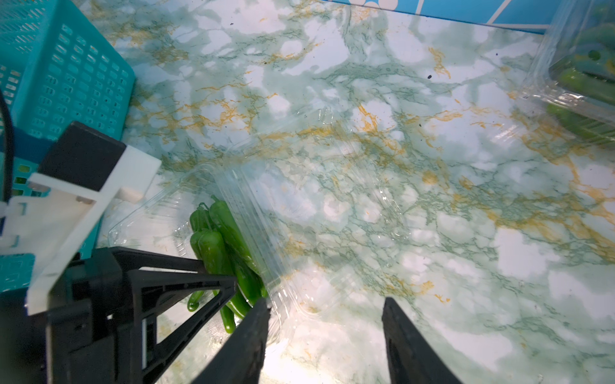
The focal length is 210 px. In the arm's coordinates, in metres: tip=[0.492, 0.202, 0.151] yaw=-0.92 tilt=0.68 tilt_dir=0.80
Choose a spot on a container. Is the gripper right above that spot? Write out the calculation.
Container: pixel (295, 180)
Spot straight below the gripper: (335, 268)
Gap right in the image ≈ -0.044 m
Gap up in the image ≈ 0.090 m
Image right, in the arm's axes = (cos(yaw), sin(yaw)) = (cos(-0.92), sin(-0.92)) = (0.606, -0.796)
Image up, in the arm's axes = (-sin(yaw), cos(yaw)) = (0.796, 0.606)
Move = gap right × image right + gap up × image up = -0.044 × (0.606, -0.796) + 0.090 × (0.796, 0.606) = (0.045, 0.090) m
Goal = tip + move = (0.492, 0.202) + (0.045, 0.090) = (0.537, 0.292) m
Length of the move = √(0.045² + 0.090²) = 0.101 m
Lined up (within 0.02 m)? 0.101 ≥ 0.02, so no
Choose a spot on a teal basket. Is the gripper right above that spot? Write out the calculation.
Teal basket: pixel (67, 79)
Spot straight below the gripper: (335, 268)
Gap right in the image ≈ -0.270 m
Gap up in the image ≈ 0.178 m
Image right, in the arm's axes = (cos(yaw), sin(yaw)) = (cos(-0.92), sin(-0.92)) = (0.606, -0.796)
Image up, in the arm's axes = (-sin(yaw), cos(yaw)) = (0.796, 0.606)
Move = gap right × image right + gap up × image up = -0.270 × (0.606, -0.796) + 0.178 × (0.796, 0.606) = (-0.022, 0.323) m
Goal = tip + move = (0.492, 0.202) + (-0.022, 0.323) = (0.470, 0.525) m
Length of the move = √((-0.022)² + 0.323²) = 0.324 m
Lined up (within 0.02 m)? 0.324 ≥ 0.02, so no
